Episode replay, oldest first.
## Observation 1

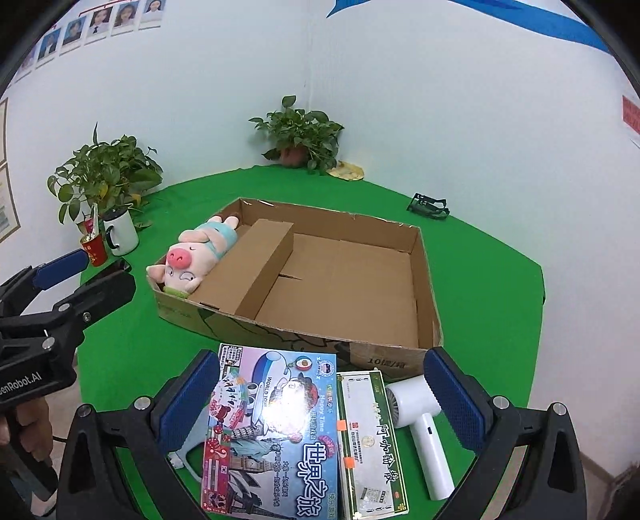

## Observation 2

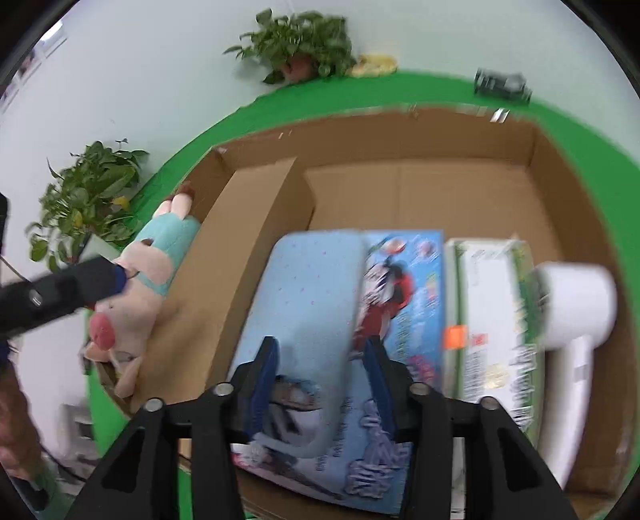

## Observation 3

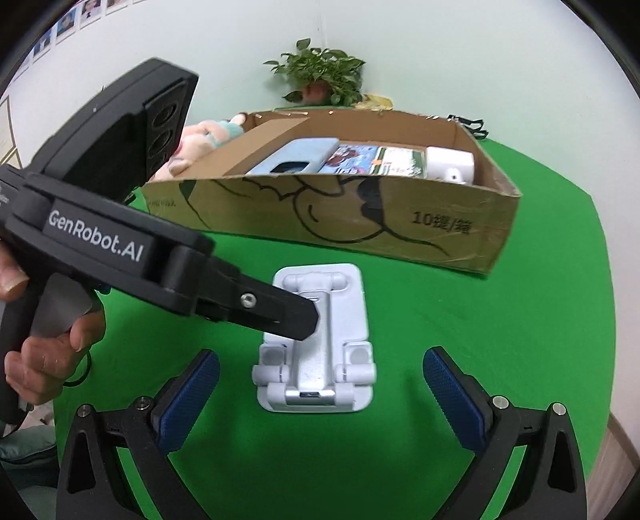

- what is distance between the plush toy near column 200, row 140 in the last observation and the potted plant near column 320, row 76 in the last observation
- Around 947 millimetres
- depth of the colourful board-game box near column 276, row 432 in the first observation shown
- Around 198 millimetres
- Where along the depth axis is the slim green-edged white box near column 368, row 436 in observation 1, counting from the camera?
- Around 221 millimetres
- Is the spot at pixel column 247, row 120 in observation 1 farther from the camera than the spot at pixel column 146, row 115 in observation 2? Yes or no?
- Yes
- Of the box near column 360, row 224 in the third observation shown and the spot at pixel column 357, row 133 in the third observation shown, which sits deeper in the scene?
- The spot at pixel column 357, row 133 in the third observation shown
